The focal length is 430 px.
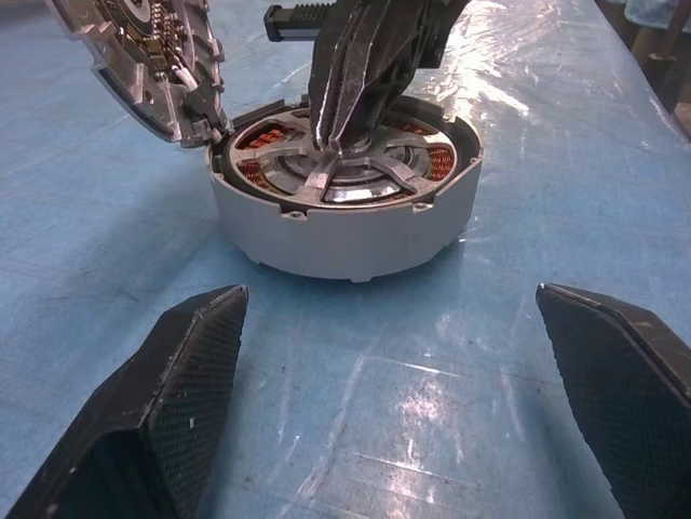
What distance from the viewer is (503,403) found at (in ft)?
0.360

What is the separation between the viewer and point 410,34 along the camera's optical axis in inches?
5.03

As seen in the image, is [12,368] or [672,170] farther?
[672,170]

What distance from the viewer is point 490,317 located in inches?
5.16

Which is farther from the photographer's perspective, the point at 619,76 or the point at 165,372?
the point at 619,76

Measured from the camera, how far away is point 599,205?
176 mm

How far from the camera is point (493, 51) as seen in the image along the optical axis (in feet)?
1.112

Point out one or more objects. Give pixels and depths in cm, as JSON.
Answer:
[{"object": "spoked rotor", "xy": [380, 169], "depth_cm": 13.3}]

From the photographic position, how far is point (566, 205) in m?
0.176

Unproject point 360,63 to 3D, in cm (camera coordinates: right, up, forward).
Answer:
(0.3, 5.9, 12.4)

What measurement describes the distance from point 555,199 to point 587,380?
11.6 centimetres

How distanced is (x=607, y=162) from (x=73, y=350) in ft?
0.766

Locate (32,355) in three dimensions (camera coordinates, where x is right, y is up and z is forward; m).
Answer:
(-0.093, -0.027, 0.122)

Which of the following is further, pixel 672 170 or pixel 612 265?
pixel 672 170

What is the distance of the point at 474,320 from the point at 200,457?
8.7 centimetres

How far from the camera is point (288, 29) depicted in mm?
167

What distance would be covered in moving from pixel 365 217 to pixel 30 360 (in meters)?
0.105

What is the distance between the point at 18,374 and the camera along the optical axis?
11.8 centimetres
